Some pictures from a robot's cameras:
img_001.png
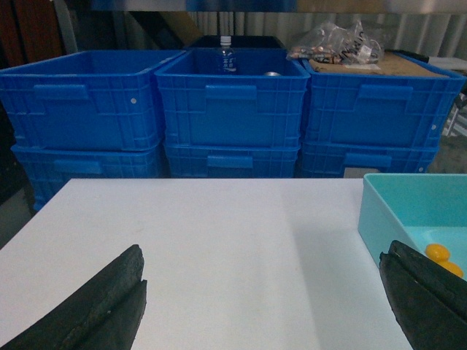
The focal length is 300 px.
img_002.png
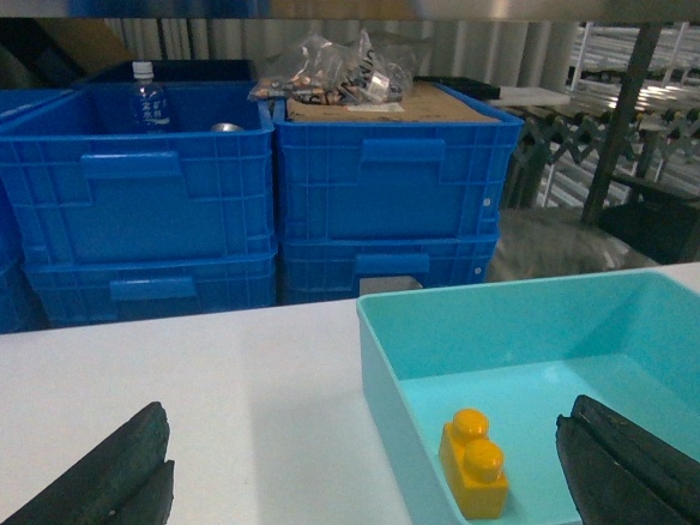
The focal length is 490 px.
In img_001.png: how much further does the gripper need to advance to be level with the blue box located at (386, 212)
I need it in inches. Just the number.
9.2
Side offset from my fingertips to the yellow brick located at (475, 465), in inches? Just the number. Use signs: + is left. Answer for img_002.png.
-3.6
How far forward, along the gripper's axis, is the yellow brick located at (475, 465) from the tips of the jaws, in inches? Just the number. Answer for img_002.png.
5.9
